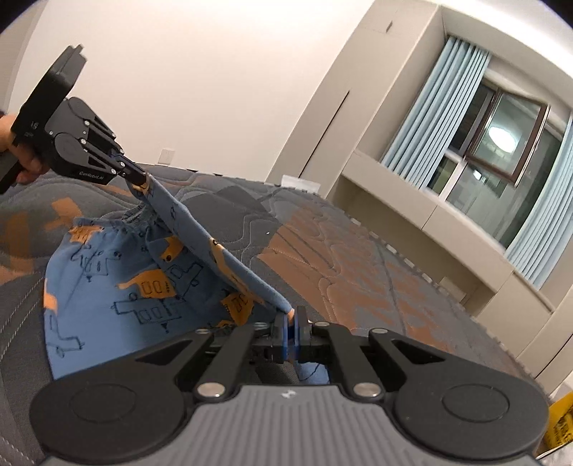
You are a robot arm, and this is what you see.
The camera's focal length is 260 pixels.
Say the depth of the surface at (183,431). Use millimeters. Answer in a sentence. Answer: The range from the camera to the surface at (183,431) is 41 mm.
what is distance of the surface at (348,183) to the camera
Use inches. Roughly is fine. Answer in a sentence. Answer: From the lens, the surface at (348,183) is about 77 in away.
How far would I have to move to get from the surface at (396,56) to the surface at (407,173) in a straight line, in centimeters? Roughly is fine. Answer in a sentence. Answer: Measured in 3D, the distance from the surface at (396,56) to the surface at (407,173) is 96 cm.
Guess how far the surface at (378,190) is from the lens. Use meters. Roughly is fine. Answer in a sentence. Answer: From where the picture was taken, the surface at (378,190) is about 1.70 m away.
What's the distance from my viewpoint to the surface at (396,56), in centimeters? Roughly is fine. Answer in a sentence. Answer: The camera sees the surface at (396,56) at a depth of 148 cm.
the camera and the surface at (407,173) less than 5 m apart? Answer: Yes.
